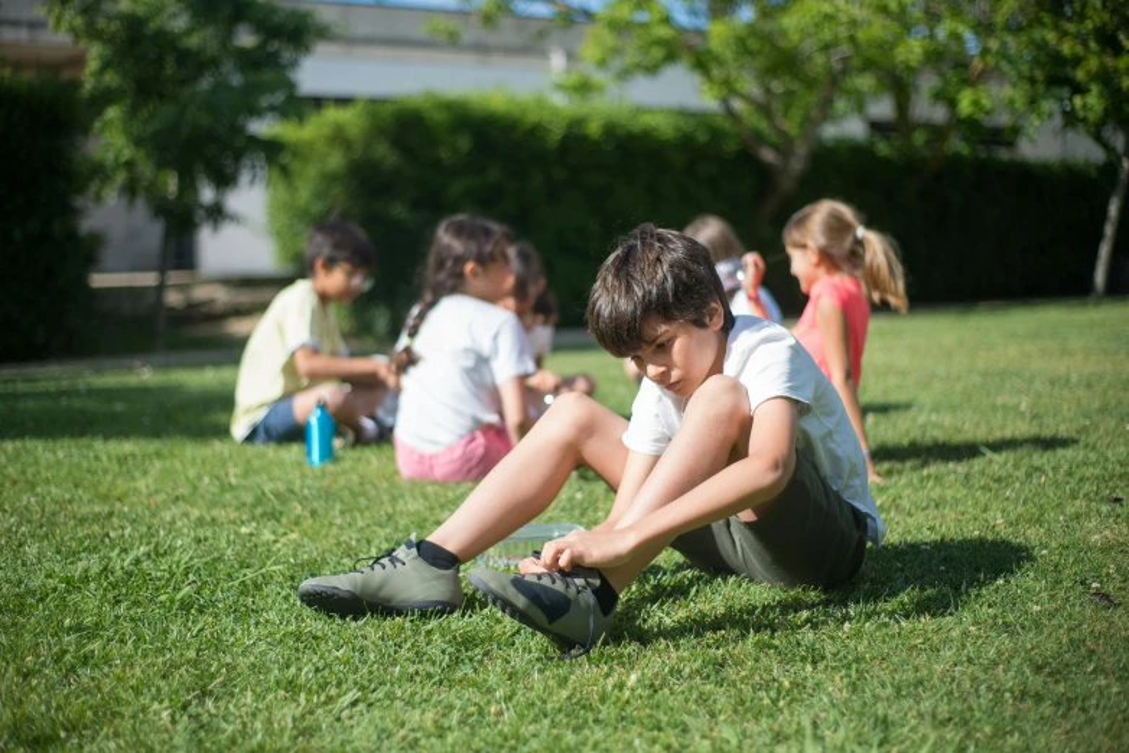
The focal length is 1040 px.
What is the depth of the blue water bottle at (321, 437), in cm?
558.2
